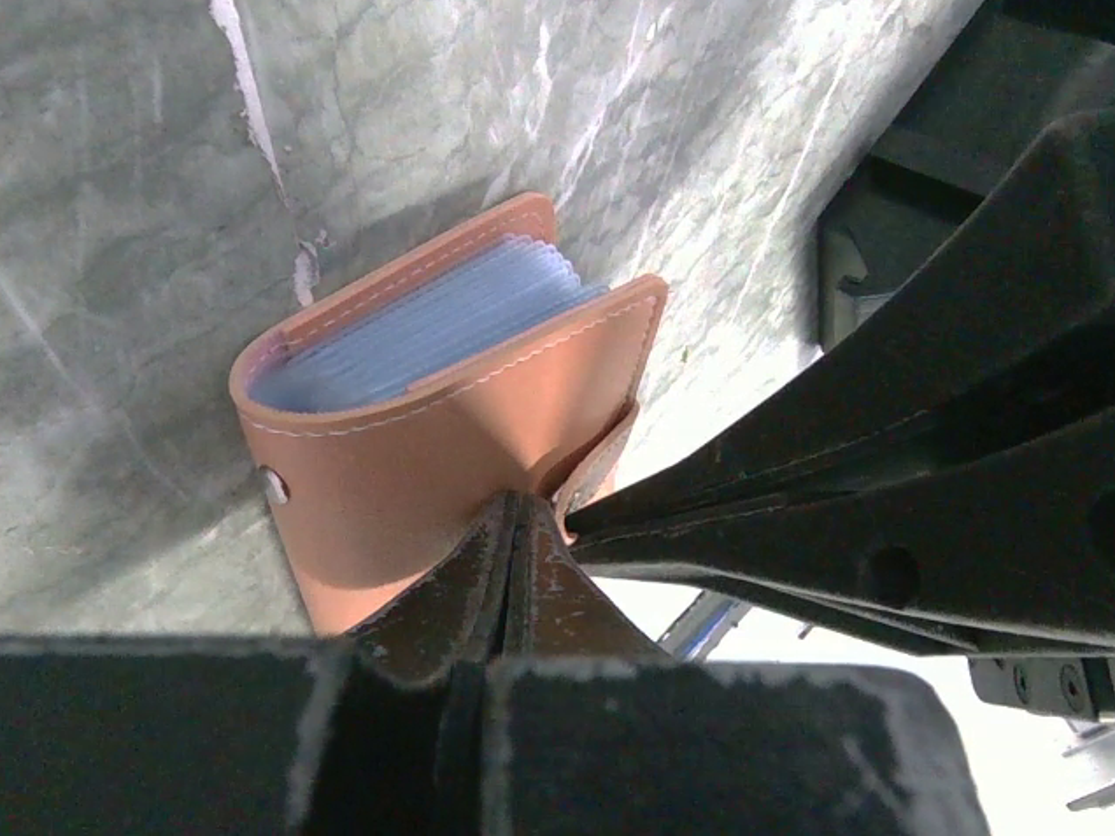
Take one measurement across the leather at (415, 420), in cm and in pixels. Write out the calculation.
Physical span ≈ 7.6 cm
Opposite edges: (279, 489), (665, 296)
Span in pixels = sqrt((665 - 279)^2 + (489 - 296)^2) = 432 px
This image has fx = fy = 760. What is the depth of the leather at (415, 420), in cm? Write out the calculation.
Distance from the camera = focal length * physical span / span in pixels = 760 * 7.6 / 432 = 13.4 cm
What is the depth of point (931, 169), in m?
0.25
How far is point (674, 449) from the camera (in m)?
0.28
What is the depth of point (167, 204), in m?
0.10
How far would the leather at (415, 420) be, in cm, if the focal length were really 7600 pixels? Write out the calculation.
Distance from the camera = focal length * physical span / span in pixels = 7600 * 7.6 / 432 = 133.7 cm
